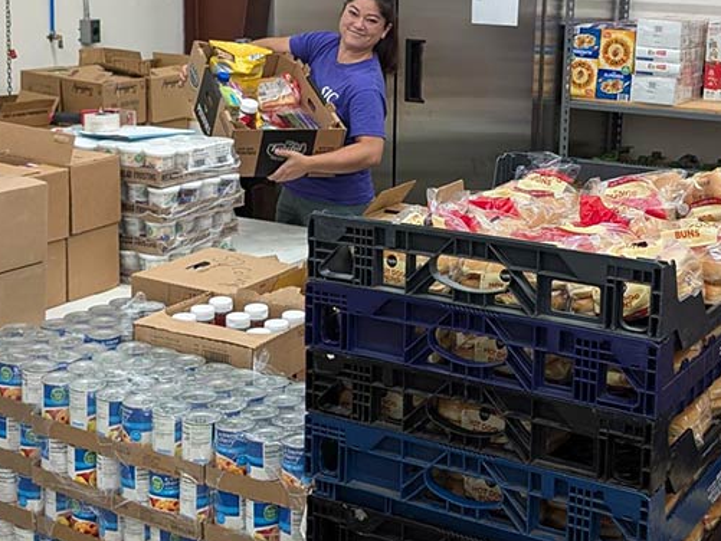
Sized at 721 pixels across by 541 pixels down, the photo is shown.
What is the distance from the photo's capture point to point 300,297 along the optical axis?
2.62 meters

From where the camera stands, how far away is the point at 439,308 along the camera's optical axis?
152 centimetres

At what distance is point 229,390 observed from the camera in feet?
7.02

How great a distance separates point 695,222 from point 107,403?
3.50ft

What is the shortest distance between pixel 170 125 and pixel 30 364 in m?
2.42

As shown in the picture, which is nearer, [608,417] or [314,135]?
[608,417]

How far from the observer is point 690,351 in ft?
4.92

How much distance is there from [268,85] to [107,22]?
2.43 m

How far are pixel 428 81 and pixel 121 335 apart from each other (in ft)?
8.62

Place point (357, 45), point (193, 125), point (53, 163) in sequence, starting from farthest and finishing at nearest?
1. point (193, 125)
2. point (357, 45)
3. point (53, 163)

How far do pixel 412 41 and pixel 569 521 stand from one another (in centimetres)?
356

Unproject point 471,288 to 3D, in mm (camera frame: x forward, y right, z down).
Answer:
(1506, 144, 22)

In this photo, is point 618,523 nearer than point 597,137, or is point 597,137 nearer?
point 618,523

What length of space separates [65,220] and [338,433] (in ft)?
4.88

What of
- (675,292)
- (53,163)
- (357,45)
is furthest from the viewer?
(357,45)

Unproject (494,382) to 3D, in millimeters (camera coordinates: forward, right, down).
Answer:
(1502, 173, 142)

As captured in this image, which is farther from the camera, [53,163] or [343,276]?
[53,163]

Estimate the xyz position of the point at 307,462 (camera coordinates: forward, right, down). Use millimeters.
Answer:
(1730, -77, 279)

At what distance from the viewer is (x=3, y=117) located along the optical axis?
3.71 meters

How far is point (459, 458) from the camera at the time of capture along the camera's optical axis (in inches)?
61.6

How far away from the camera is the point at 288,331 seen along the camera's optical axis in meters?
2.36

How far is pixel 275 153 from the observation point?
10.8 ft

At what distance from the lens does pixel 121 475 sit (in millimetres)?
2138
